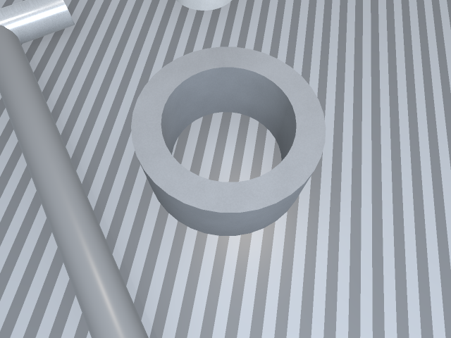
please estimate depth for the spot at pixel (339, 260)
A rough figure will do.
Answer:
21 centimetres
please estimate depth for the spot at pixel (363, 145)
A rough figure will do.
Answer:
24 centimetres
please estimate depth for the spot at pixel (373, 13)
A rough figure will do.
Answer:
30 centimetres
